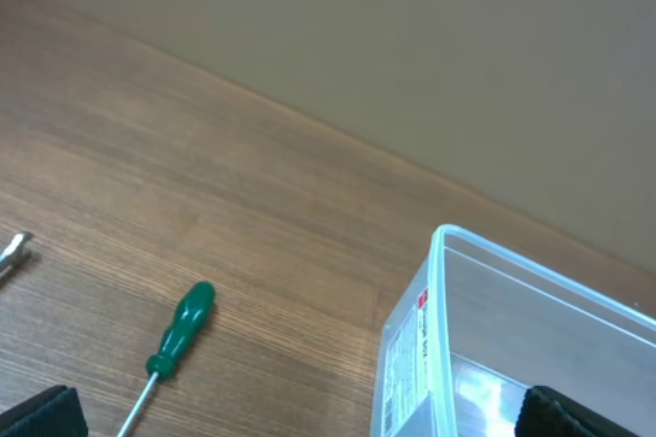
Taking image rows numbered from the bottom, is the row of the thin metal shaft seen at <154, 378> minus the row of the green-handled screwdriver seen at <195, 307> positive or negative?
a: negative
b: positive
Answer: a
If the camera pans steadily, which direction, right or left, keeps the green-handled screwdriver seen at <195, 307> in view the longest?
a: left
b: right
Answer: a
